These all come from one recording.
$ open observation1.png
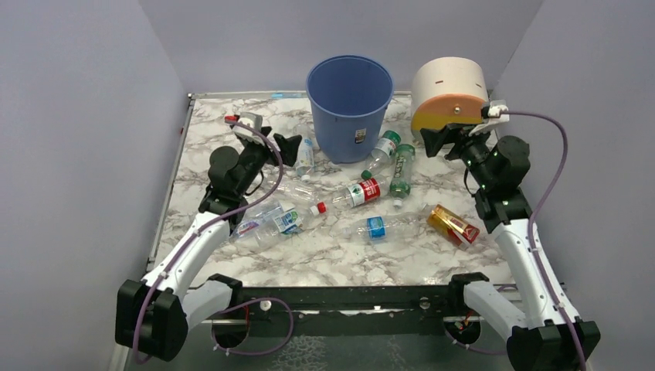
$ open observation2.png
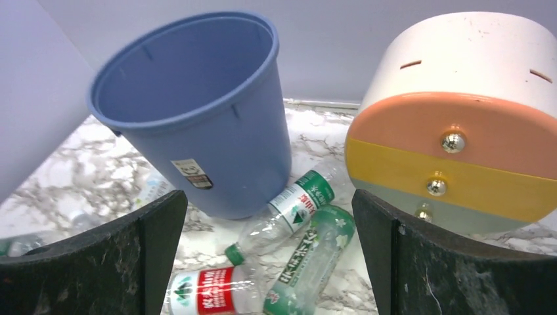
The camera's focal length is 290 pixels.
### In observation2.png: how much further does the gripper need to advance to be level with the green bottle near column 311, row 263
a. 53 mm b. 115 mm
a. 53 mm

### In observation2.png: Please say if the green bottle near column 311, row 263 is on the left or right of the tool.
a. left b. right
b. right

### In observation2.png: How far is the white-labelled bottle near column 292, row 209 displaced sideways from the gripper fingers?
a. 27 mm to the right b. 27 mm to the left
a. 27 mm to the right

